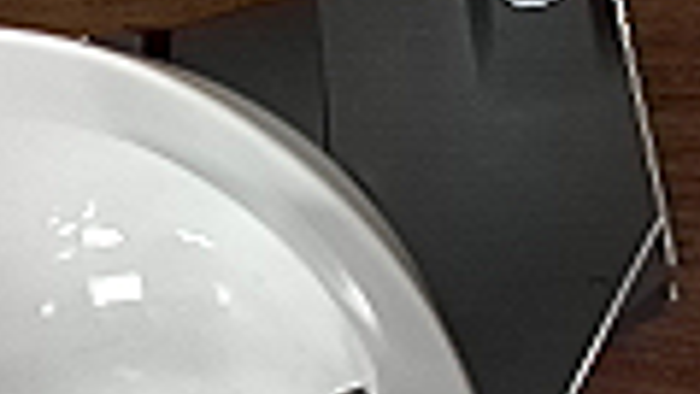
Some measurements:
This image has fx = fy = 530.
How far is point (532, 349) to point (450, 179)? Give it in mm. 130
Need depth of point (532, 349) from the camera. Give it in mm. 365
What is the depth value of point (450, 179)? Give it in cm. 40.5
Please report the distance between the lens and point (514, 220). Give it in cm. 38.6
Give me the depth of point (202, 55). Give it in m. 0.566
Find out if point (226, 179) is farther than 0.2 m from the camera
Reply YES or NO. NO
